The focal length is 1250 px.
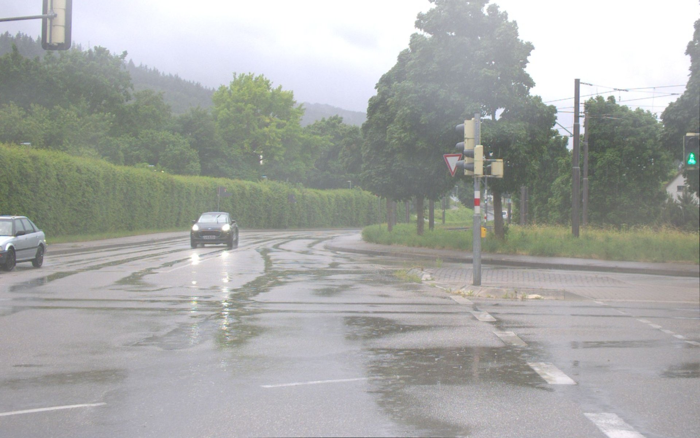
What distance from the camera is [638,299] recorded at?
2159 cm

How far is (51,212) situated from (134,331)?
1588 inches

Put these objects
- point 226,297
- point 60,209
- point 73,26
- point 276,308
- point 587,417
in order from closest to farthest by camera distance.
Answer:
point 587,417
point 276,308
point 226,297
point 73,26
point 60,209

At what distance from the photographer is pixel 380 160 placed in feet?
178

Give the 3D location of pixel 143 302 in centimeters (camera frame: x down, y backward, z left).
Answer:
(136, -1961, 321)

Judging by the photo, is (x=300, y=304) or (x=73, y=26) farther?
(x=73, y=26)

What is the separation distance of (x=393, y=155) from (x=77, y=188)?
15.8 metres

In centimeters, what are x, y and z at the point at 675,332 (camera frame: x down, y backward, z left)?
(145, -1554, -408)

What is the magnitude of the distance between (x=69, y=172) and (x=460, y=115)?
21.2 meters

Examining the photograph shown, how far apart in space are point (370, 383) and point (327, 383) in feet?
1.28

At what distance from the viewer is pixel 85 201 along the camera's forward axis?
60.9 metres

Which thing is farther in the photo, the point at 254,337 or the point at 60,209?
the point at 60,209

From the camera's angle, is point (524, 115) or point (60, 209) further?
point (60, 209)

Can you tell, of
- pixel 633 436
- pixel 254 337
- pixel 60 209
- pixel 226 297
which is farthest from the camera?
pixel 60 209

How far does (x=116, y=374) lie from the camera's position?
11411mm

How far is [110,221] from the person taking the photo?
219 feet

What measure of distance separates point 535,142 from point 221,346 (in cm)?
2969

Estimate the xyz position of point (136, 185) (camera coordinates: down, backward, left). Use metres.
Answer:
(-1.66, -72.89, 12.30)

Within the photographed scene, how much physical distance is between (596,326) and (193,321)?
17.3ft

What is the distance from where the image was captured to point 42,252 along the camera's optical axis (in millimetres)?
32566

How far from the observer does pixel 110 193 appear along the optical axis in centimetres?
6595

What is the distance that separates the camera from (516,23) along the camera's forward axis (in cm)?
4222

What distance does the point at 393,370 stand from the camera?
11.8 metres
